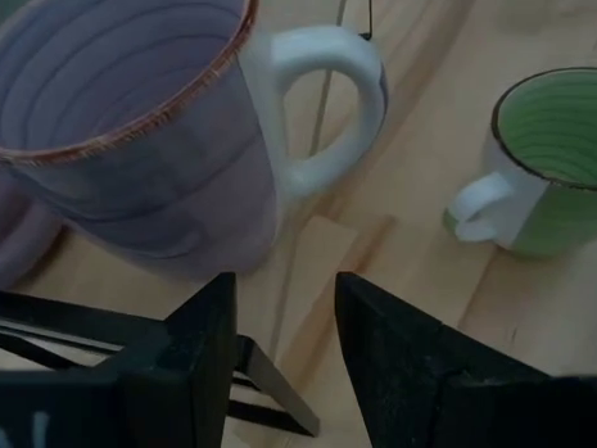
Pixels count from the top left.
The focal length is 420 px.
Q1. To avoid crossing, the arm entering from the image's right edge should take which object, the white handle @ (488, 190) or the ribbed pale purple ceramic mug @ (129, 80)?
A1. The white handle

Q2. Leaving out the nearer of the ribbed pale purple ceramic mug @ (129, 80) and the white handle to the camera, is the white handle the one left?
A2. Yes

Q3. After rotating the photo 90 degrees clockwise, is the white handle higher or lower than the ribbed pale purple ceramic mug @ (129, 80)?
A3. Lower

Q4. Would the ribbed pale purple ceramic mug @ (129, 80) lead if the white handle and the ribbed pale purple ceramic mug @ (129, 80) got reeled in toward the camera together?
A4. Yes

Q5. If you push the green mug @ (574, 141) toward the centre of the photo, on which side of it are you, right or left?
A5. Right

